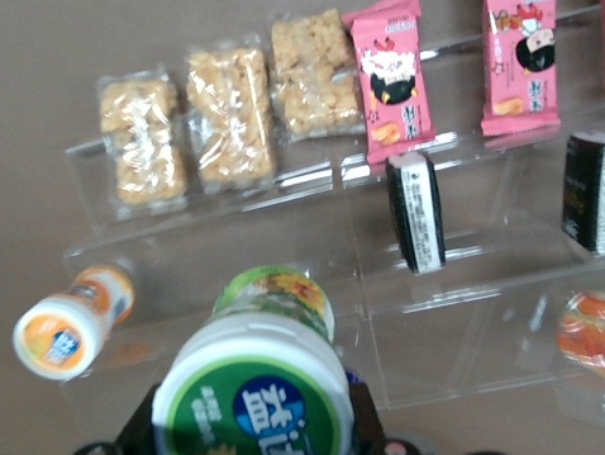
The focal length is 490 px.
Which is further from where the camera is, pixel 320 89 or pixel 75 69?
pixel 75 69

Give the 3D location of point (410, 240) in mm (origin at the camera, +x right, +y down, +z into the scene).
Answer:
(72, 9, 327)

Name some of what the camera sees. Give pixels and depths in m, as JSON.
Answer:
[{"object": "lid", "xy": [255, 436], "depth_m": 0.126}]

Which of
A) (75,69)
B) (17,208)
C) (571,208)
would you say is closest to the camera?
(571,208)

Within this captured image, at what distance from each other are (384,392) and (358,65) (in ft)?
1.08

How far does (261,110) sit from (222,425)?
31.3 cm

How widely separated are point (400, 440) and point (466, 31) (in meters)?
0.40

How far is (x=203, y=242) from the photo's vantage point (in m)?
0.48

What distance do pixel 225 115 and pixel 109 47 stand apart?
5.37 inches

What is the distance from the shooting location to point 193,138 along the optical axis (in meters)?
0.42

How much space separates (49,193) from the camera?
1.558 feet

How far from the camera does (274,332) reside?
12.9cm

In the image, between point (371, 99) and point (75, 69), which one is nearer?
point (371, 99)

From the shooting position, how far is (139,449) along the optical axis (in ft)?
0.37

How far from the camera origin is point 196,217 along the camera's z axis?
1.506 feet

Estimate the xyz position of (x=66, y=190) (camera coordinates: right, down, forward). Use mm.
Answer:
(-232, -36, 473)

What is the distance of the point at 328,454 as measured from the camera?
12.7 cm

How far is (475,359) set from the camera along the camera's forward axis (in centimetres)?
49.7
